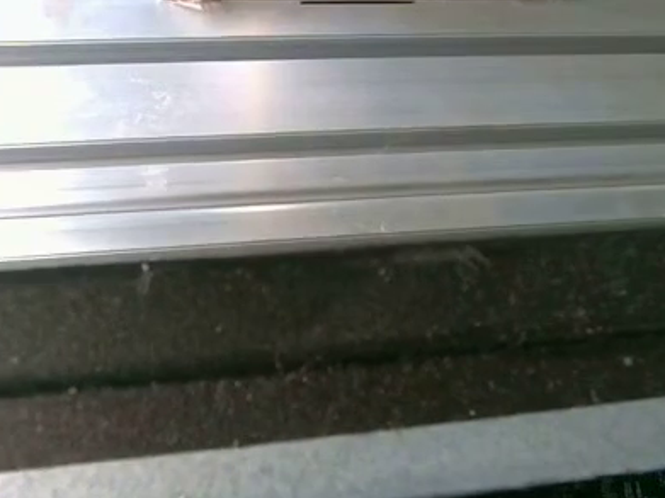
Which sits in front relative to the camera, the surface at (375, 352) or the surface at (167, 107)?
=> surface at (375, 352)
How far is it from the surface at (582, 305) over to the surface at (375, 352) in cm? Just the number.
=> 1.6
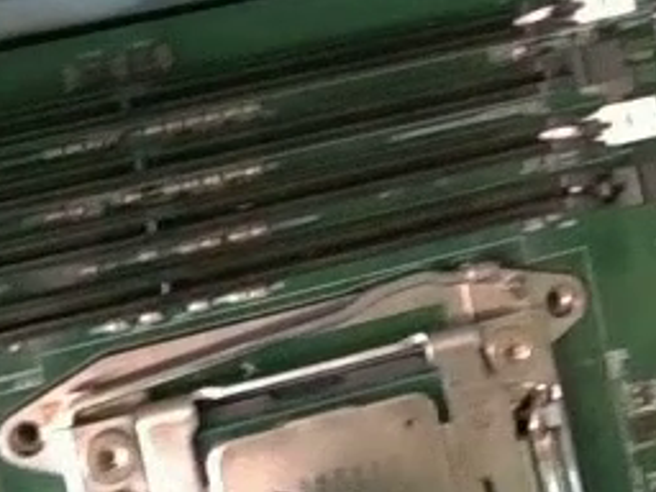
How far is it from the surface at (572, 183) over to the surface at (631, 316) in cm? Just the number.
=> 2.8
